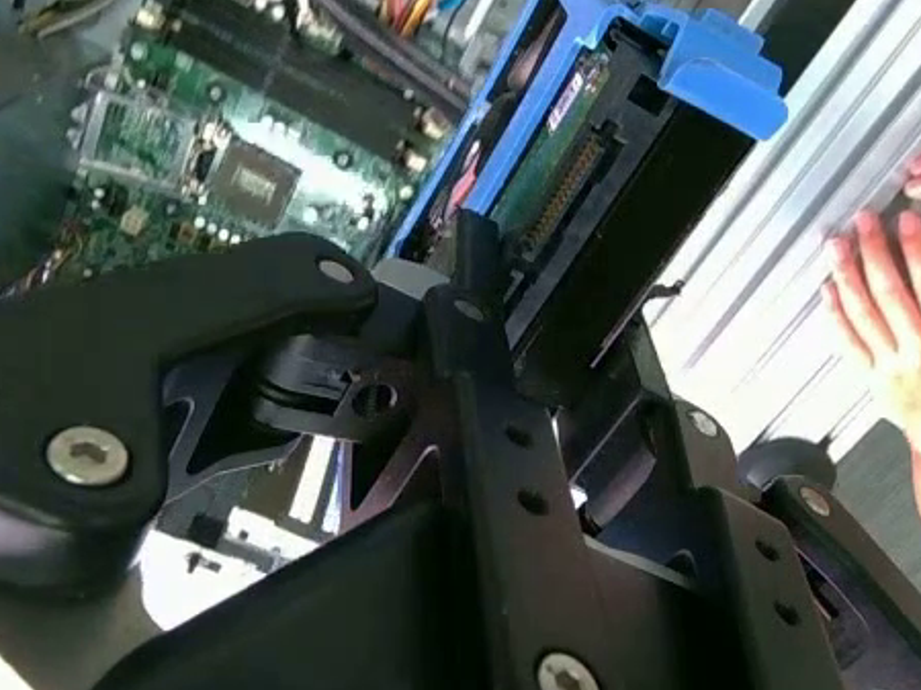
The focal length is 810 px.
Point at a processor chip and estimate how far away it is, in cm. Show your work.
Position in the image: (252, 179)
Opposite edges: (215, 165), (288, 202)
Span in the image = √((288 − 215)² + (202 − 165)²) = 82 px
Actual span ≈ 4.4 cm
Depth = focal length × actual span / span in the image = 810 × 4.4 / 82 = 43.5 cm
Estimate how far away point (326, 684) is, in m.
0.063
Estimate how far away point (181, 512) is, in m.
0.399
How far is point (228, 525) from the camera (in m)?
0.430
